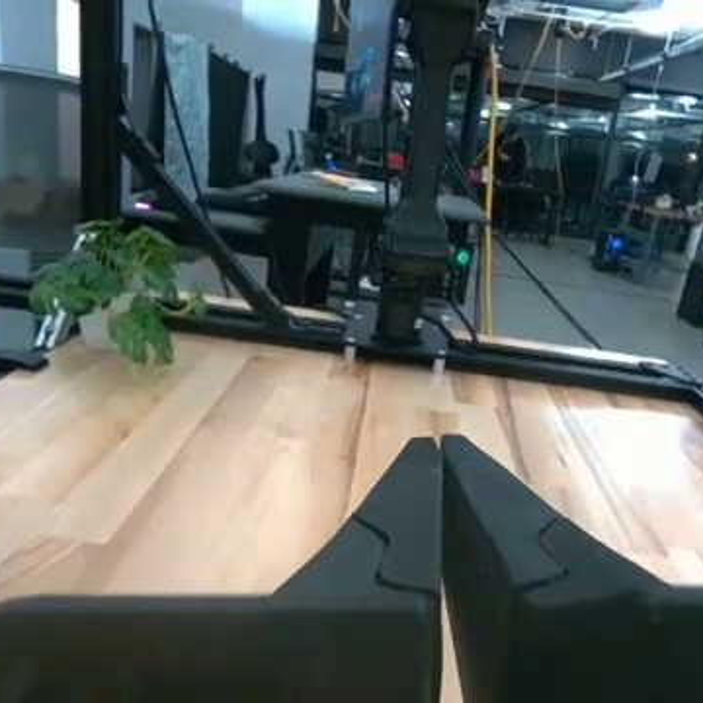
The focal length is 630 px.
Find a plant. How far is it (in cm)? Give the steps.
Pixel: (112, 276)
Opposite edges: (64, 256), (183, 315)
Apparent size = sqrt((183 - 64)^2 + (315 - 256)^2) = 133 px
Real size: about 12.8 cm
Distance from the camera = focal length * real size / apparent size = 630 * 12.8 / 133 = 60.6 cm
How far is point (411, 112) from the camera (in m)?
0.69
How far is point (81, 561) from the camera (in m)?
0.36
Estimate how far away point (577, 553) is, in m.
0.07
